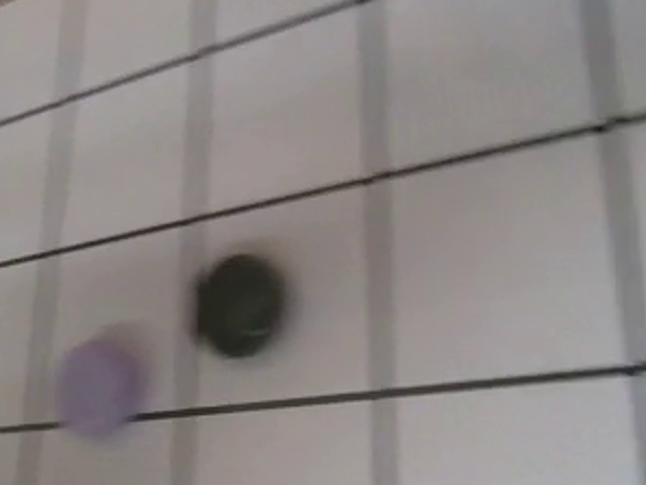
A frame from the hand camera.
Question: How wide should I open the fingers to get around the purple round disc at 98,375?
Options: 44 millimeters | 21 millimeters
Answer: 44 millimeters

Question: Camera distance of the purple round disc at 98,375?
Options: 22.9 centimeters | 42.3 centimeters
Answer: 42.3 centimeters

